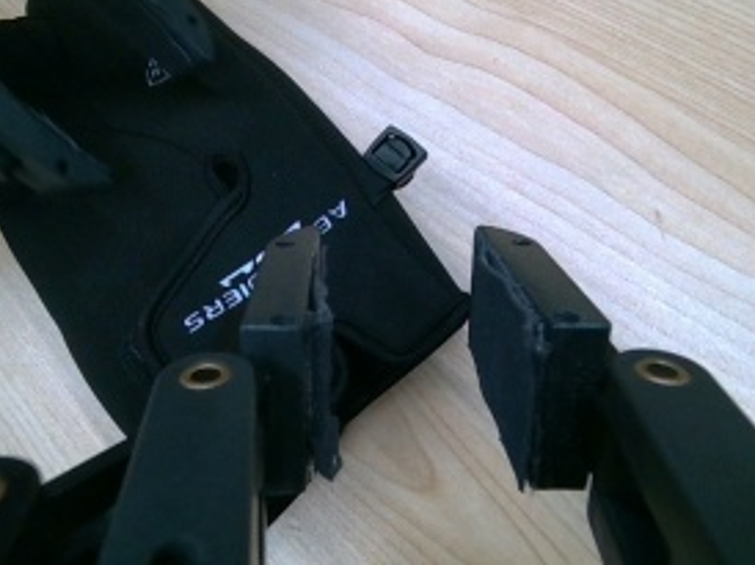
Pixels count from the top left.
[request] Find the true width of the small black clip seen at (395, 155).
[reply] 0.014 m
